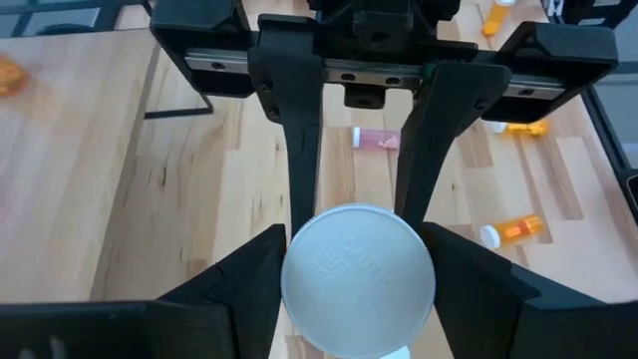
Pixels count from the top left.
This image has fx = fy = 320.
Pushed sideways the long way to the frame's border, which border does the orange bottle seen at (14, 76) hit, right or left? Right
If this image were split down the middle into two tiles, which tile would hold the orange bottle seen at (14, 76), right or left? Left
